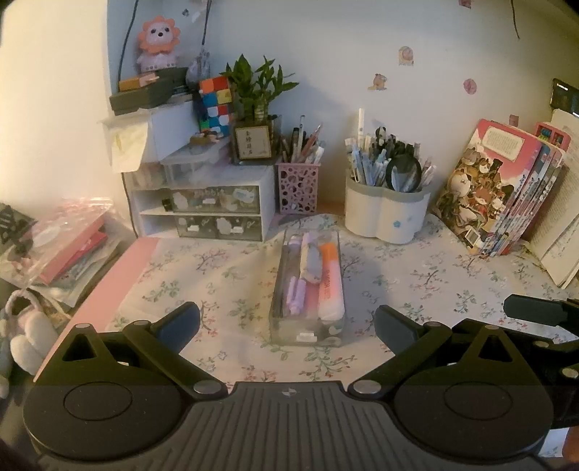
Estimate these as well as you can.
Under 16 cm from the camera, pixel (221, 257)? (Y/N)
N
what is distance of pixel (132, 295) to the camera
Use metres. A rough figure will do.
0.31
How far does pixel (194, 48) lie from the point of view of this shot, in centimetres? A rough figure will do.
35
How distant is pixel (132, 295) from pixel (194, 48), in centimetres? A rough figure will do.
41
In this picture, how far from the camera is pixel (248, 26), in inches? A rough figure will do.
14
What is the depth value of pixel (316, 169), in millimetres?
428
